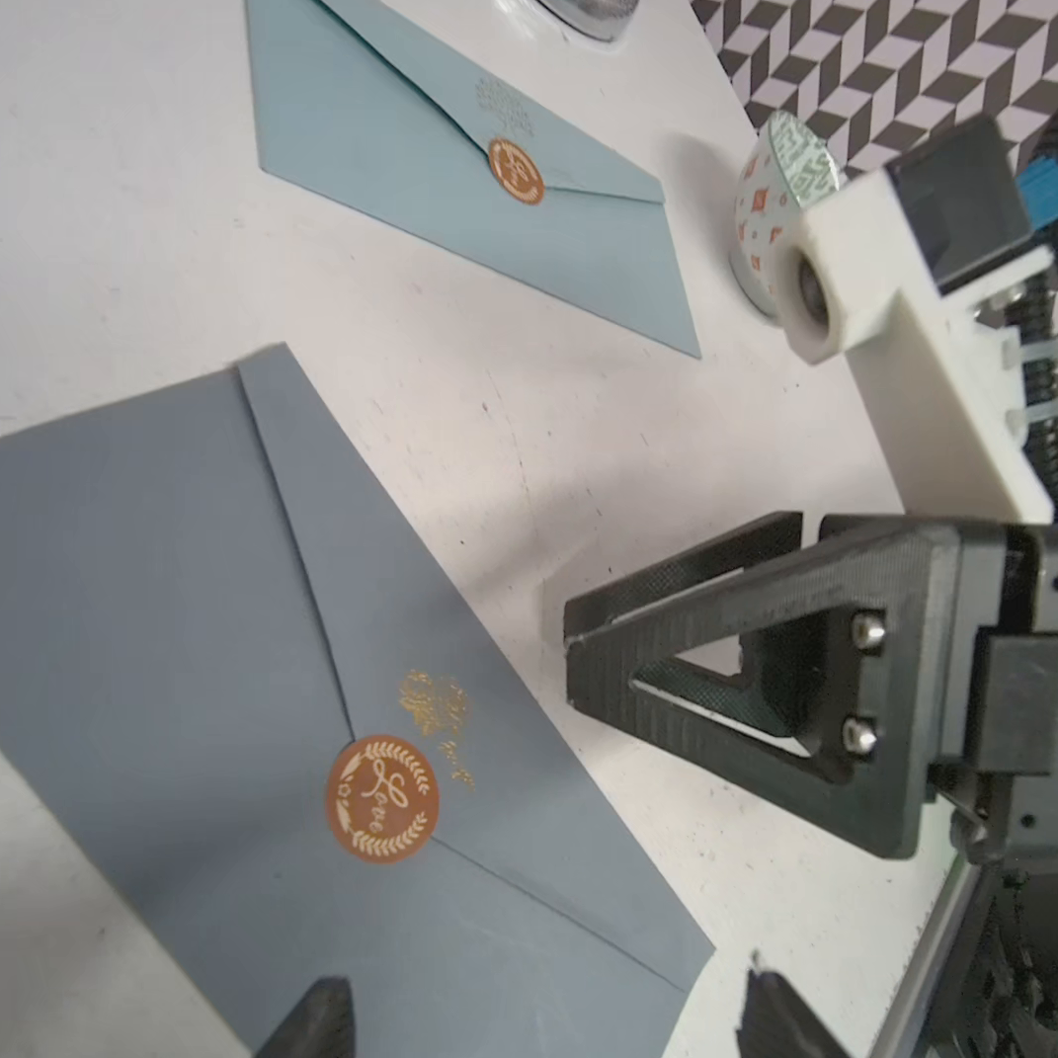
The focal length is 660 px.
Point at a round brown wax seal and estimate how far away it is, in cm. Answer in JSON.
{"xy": [383, 789], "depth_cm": 17.2}
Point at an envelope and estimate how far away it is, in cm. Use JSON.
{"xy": [390, 122], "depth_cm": 26.1}
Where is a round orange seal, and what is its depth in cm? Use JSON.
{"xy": [515, 172], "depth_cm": 29.7}
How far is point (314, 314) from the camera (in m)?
0.21
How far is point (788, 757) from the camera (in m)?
0.15
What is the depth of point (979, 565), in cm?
13.2
